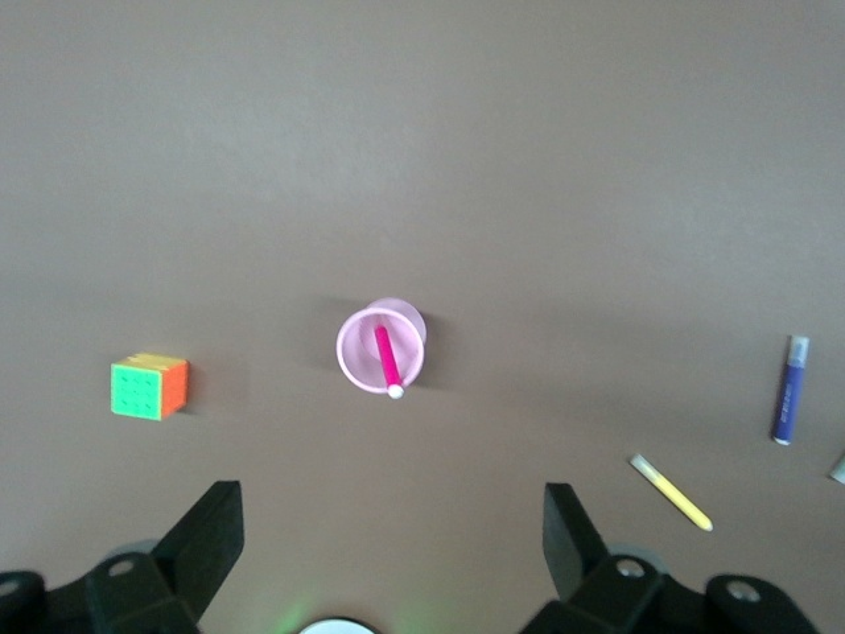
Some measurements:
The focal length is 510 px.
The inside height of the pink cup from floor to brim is 3.6 inches.
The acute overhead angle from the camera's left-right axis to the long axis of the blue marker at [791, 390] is 85 degrees.
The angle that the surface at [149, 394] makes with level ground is 1 degree.
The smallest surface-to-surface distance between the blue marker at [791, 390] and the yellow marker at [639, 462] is 4.9 inches.
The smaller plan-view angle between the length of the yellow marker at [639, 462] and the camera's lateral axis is 43 degrees.
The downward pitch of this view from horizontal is 79 degrees.
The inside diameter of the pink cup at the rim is 3.3 inches.
